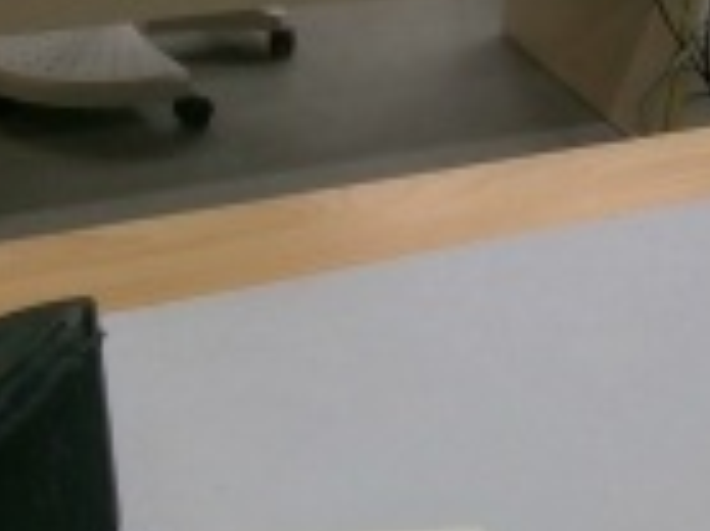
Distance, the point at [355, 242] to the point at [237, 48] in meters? About 1.72 m.
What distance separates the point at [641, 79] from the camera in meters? It's 1.88 m away.
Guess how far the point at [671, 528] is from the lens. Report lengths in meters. Somewhere near 0.33 m.
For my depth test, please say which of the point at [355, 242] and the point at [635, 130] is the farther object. The point at [635, 130] is the farther one.
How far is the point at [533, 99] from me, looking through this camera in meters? Looks like 2.06 m.
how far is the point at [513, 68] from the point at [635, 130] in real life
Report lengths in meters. Straight line: 0.35 m.
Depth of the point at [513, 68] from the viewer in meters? The point at [513, 68] sits about 2.18 m away.
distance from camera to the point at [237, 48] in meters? Close to 2.16 m.
